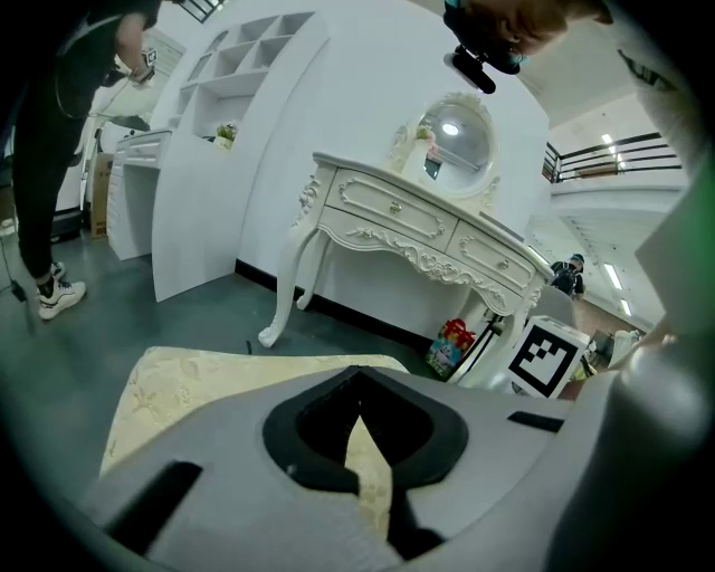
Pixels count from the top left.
Give the depth of the white carved dressing table near [431, 228] relative to the camera. I need it in cm. No need to be exact. Spell it out. Forty-seven centimetres.
Is the spot at [284, 275] out past 20 centimetres from the camera? Yes.
In this picture, how far from the camera is the colourful bag near [451, 344] in cm? No need to be exact. Spell it out. Eighty-three centimetres.
Distance from the colourful bag near [451, 344] to the white carved dressing table near [431, 228] in cm? No need to be exact. Spell it out. Sixty-nine centimetres.
